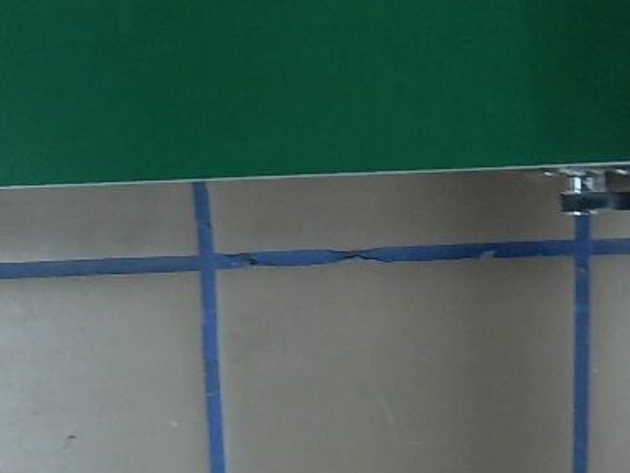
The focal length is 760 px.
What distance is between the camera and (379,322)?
49.1 cm

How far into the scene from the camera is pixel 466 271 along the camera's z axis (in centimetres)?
49.3

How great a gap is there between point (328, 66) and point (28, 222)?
0.214 meters

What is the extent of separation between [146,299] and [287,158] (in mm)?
144

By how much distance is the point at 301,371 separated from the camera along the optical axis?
0.489 m

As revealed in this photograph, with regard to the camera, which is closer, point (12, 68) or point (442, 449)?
point (12, 68)

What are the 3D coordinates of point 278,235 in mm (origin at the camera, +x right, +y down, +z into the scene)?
(-24, 0, 484)

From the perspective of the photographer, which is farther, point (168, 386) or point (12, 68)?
point (168, 386)

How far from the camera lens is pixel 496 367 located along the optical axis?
19.56 inches

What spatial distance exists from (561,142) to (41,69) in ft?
0.911

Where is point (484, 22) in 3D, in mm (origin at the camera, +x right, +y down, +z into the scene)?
(89, -112, 414)

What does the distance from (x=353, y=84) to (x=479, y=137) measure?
0.239ft

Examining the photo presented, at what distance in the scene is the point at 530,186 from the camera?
492 millimetres

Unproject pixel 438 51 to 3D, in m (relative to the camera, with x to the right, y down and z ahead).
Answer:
(0.065, -0.097, 0.412)

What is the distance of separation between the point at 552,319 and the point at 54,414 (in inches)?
12.98

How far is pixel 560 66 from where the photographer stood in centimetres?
41.7

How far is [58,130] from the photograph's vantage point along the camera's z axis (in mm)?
399

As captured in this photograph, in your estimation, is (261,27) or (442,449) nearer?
(261,27)

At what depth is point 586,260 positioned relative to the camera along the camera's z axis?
49.7 cm

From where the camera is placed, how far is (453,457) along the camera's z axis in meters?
0.498

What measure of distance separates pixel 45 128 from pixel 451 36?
220 mm
